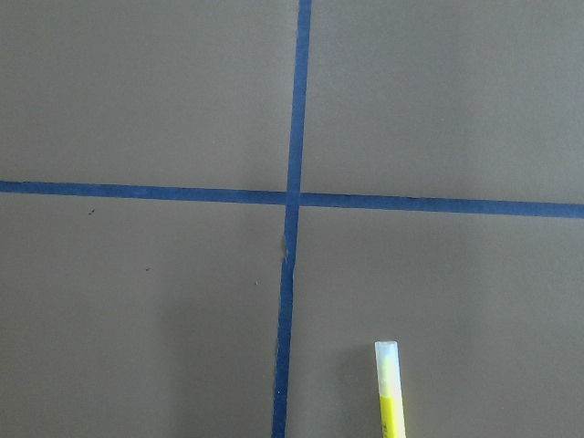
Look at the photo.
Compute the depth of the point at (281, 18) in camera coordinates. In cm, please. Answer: about 33.5 cm
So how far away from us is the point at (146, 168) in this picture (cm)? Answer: about 33.3 cm
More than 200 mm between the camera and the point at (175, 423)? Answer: yes
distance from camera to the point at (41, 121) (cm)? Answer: about 34.4 cm
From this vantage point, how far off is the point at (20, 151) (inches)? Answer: about 13.5 in
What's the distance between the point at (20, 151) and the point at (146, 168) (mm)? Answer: about 108 mm
